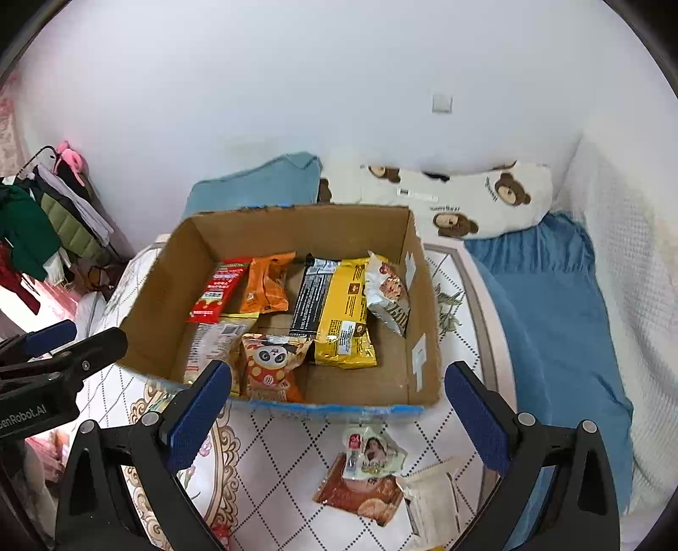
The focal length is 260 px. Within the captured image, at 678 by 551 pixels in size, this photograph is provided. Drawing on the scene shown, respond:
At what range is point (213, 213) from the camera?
35.2 centimetres

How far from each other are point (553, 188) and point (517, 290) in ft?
1.88

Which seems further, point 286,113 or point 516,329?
point 286,113

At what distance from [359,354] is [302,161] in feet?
3.18

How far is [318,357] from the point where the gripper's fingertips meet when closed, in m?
0.18

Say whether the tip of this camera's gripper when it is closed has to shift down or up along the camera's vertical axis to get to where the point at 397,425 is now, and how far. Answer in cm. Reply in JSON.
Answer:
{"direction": "down", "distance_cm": 12.1}

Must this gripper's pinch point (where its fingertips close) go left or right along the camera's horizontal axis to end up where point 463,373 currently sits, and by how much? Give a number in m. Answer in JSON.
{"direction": "right", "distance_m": 0.048}

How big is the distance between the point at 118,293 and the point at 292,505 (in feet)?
1.85

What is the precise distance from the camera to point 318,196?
3.344ft

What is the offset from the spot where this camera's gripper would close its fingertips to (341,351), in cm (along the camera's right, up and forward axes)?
(0.4, -3.8, 16.9)

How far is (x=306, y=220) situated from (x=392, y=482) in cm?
35.1

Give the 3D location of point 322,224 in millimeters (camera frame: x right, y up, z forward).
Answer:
(-20, 87, 359)

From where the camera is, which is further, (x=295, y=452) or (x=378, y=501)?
(x=295, y=452)

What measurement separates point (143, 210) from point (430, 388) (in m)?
1.84

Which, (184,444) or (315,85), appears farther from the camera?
(315,85)

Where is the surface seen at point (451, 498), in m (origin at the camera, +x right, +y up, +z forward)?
(0.130, -0.240, 0.206)

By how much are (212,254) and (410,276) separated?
12.83 inches

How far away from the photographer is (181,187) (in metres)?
1.19

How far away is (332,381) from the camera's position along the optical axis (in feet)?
0.99

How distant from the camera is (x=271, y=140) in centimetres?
99.3

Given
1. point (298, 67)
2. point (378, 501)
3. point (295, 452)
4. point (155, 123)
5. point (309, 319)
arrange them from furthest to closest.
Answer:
1. point (155, 123)
2. point (298, 67)
3. point (309, 319)
4. point (295, 452)
5. point (378, 501)

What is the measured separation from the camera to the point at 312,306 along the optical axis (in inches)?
13.15

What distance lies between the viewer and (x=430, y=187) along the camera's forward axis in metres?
0.97

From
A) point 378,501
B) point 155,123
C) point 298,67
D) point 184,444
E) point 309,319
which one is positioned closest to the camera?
point 184,444

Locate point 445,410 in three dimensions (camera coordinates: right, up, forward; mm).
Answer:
(128, -146, 268)

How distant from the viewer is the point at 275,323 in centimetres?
35.7

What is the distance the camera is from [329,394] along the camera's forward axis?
293mm
